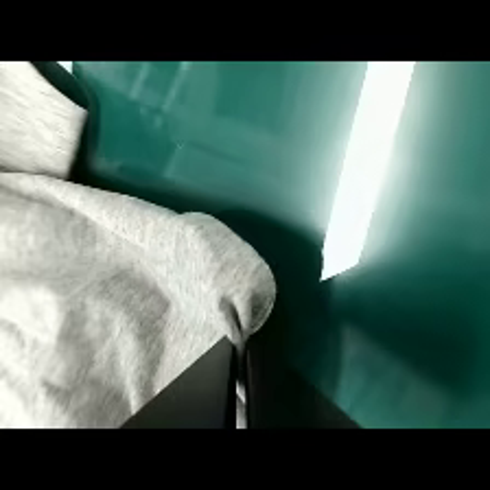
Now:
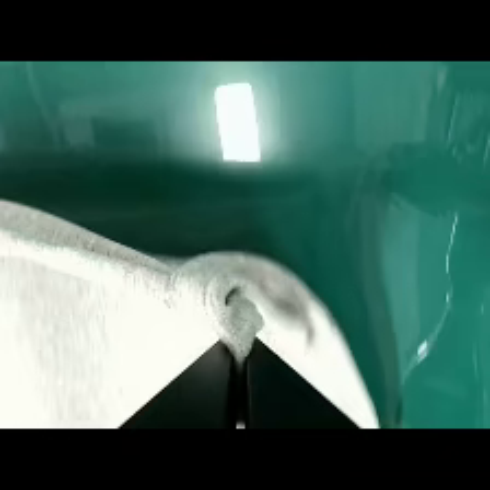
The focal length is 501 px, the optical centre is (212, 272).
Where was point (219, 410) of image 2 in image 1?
on the gripper
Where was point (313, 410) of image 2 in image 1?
on the gripper
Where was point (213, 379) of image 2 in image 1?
on the gripper
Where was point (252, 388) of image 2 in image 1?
on the gripper
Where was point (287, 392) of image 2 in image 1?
on the gripper
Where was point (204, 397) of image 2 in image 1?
on the gripper
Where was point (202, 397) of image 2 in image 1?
on the gripper
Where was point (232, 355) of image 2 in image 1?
on the gripper
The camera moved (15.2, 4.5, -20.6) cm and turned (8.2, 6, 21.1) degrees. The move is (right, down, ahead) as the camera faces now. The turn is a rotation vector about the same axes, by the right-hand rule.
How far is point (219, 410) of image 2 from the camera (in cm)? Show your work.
Same point in image 1: it moves with the camera, so can't triangulate
Depth ≈ 11.7 cm
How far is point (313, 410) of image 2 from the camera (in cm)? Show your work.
Same point in image 1: it moves with the camera, so can't triangulate
Depth ≈ 11.0 cm
